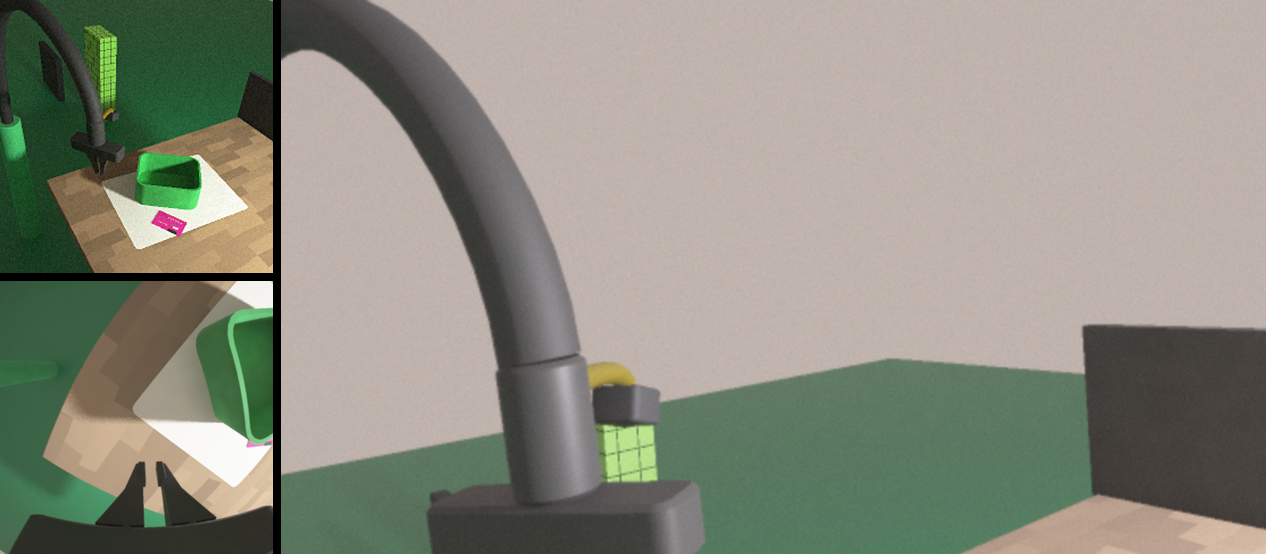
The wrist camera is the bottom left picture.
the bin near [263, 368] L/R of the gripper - right
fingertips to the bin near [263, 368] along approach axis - 82 mm
